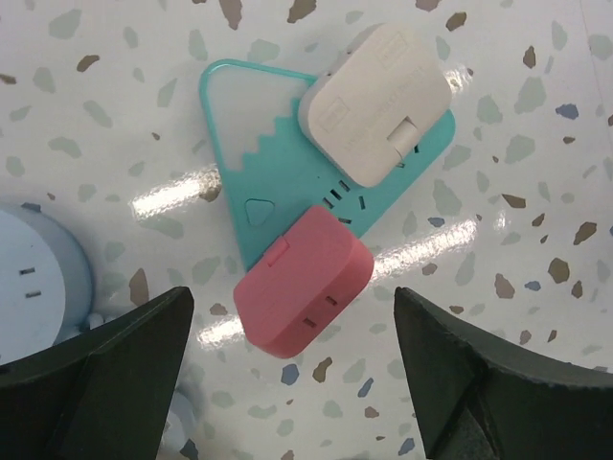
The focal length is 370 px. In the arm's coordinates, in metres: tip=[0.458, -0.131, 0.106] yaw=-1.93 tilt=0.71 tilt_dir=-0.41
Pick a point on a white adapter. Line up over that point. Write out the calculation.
White adapter: pixel (371, 107)
Going straight down, the gripper lands at: (292, 288)
Error right in the picture ≈ 0.035 m
Error up in the picture ≈ 0.077 m
Picture right, in the arm's axes = (cos(yaw), sin(yaw)) = (cos(-1.93), sin(-1.93)) = (-0.352, -0.936)
Picture up, in the arm's axes = (-sin(yaw), cos(yaw)) = (0.936, -0.352)
Move = error right × picture right + error up × picture up = 0.035 × (-0.352, -0.936) + 0.077 × (0.936, -0.352) = (0.060, -0.060) m
New position = tip + move = (0.458, -0.131) + (0.060, -0.060) = (0.518, -0.191) m
Length of the move = √(0.060² + (-0.060)²) = 0.085 m
Already lined up (within 0.02 m)? 0.085 ≥ 0.02, so no
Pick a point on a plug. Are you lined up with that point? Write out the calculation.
Plug: pixel (316, 268)
Going straight down, the gripper lands at: (292, 288)
Error right in the picture ≈ 0.010 m
Error up in the picture ≈ 0.008 m
Picture right, in the arm's axes = (cos(yaw), sin(yaw)) = (cos(-1.93), sin(-1.93)) = (-0.352, -0.936)
Picture up, in the arm's axes = (-sin(yaw), cos(yaw)) = (0.936, -0.352)
Move = error right × picture right + error up × picture up = 0.010 × (-0.352, -0.936) + 0.008 × (0.936, -0.352) = (0.004, -0.012) m
New position = tip + move = (0.458, -0.131) + (0.004, -0.012) = (0.462, -0.143) m
Length of the move = √(0.004² + (-0.012)²) = 0.013 m
Lined up (within 0.02 m)? 0.013 < 0.02, so yes
